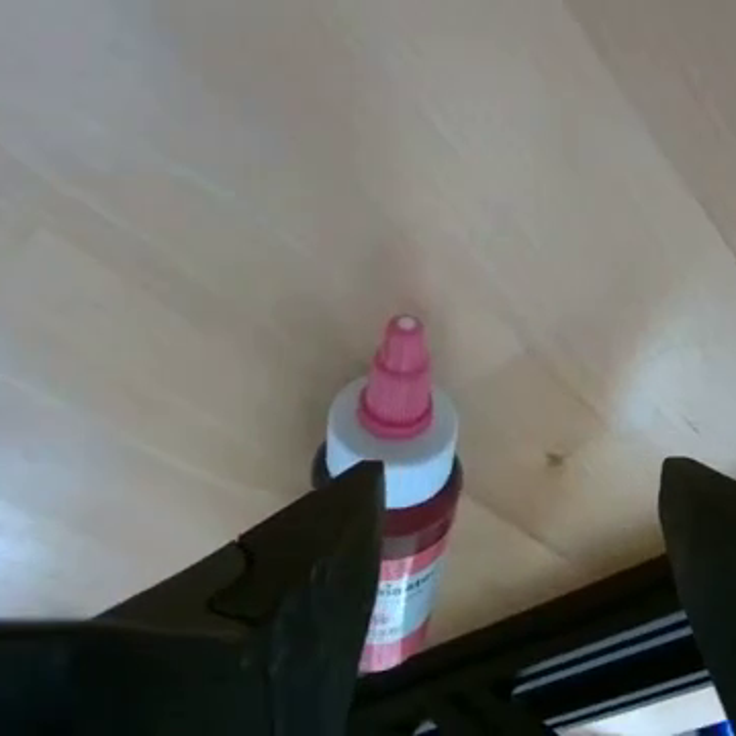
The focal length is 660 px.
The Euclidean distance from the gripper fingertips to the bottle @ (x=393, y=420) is 3 centimetres.
